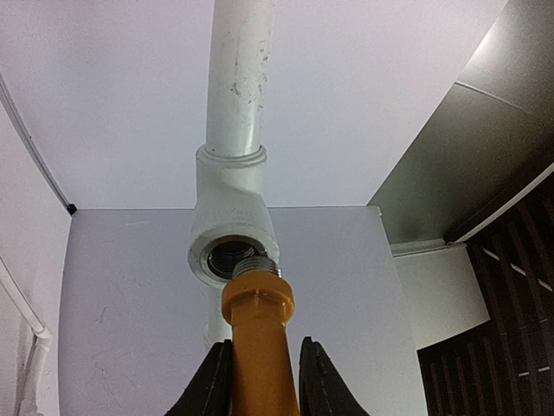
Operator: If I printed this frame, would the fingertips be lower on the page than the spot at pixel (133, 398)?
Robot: No.
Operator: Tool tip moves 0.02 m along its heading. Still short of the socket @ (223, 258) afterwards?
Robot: Yes.
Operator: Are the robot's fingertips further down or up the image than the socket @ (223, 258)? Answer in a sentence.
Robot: In the image, the robot's fingertips appear further down.
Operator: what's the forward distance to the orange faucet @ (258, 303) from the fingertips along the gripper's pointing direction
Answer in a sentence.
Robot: The remaining forward travel before the fingers are even with the orange faucet @ (258, 303) is 0.5 in.
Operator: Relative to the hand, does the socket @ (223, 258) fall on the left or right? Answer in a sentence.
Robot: To center on the socket @ (223, 258), the arm must translate left.
